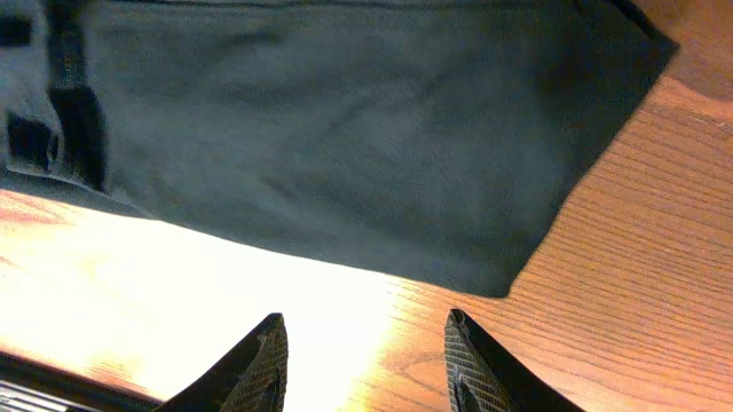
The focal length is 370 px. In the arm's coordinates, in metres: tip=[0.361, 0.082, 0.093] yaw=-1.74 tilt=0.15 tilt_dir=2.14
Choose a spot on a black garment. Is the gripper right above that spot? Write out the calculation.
Black garment: pixel (370, 135)
Where the gripper would land: (387, 169)
Offset right in the picture ≈ -0.009 m
Offset up in the picture ≈ 0.017 m
Picture right, in the arm's axes = (cos(yaw), sin(yaw)) = (cos(-1.74), sin(-1.74)) = (-0.168, -0.986)
Picture up, in the arm's axes = (-sin(yaw), cos(yaw)) = (0.986, -0.168)
Move = offset right × picture right + offset up × picture up = -0.009 × (-0.168, -0.986) + 0.017 × (0.986, -0.168) = (0.018, 0.006) m
New position = tip + move = (0.361, 0.082) + (0.018, 0.006) = (0.379, 0.088) m
Length of the move = √(0.018² + 0.006²) = 0.019 m
Lined up (within 0.02 m)? 0.019 < 0.02, so yes
